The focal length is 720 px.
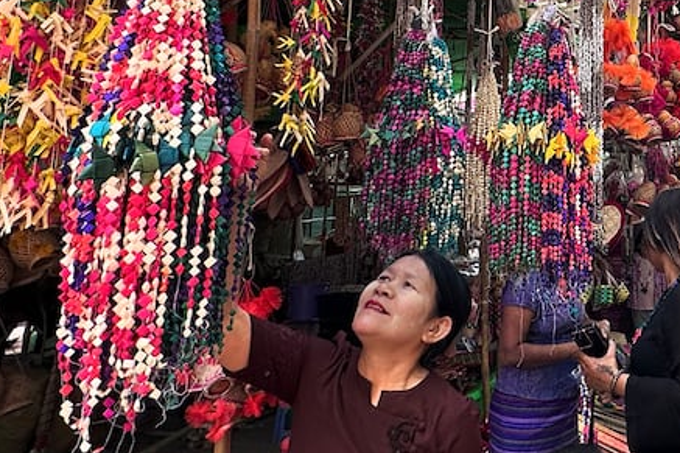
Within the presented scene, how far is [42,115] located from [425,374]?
1.03 meters

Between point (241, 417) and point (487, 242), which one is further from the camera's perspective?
point (487, 242)

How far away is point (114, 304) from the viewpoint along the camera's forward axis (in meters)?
1.31

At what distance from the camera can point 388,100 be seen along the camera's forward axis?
2734 mm

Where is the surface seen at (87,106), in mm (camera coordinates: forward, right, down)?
(1401, -484, -233)

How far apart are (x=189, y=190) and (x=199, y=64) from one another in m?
0.25

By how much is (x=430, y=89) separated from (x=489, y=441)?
1.37m

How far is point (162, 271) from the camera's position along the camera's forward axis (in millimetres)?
1304

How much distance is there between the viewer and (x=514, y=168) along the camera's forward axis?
7.75ft

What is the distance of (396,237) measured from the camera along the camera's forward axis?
8.69ft

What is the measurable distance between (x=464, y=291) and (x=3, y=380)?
212cm

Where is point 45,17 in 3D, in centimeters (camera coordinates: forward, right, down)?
(167, -68, -48)

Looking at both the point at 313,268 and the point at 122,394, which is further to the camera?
the point at 313,268

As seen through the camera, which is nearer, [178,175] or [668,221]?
[178,175]

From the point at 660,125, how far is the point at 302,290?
87.9 inches

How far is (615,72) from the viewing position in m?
3.44

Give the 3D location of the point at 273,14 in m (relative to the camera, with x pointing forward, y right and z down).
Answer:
(2.59, -0.24, -0.77)

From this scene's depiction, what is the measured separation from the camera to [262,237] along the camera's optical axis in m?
4.10

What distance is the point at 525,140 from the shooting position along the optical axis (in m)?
2.35

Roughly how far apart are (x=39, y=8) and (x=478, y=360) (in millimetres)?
2721

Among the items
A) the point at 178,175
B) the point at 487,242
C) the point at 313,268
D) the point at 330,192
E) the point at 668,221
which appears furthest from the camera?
the point at 313,268

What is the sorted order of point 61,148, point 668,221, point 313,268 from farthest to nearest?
point 313,268
point 668,221
point 61,148

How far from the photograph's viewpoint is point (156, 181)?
127 cm
